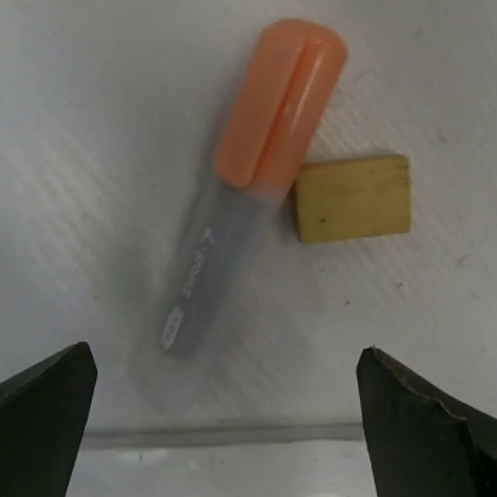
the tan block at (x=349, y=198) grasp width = 2.2 cm
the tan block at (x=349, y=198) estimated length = 3.1 cm
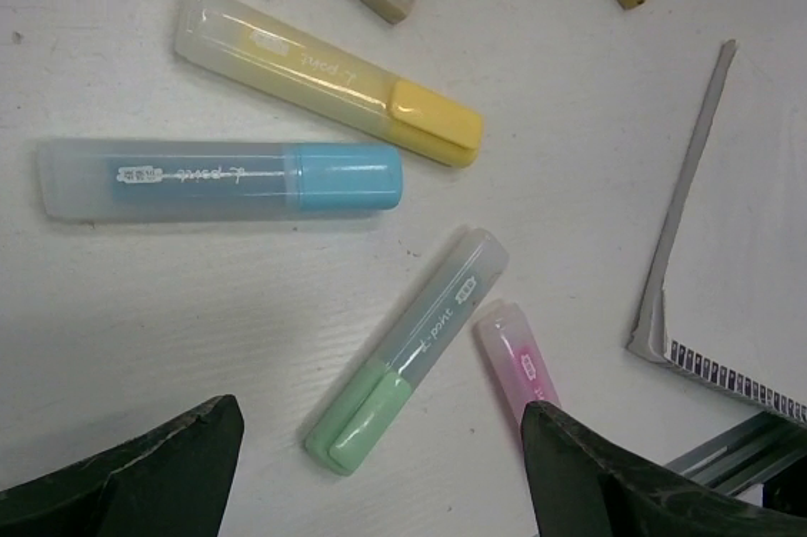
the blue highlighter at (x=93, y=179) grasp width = 2.6 cm
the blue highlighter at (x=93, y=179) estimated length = 11.6 cm
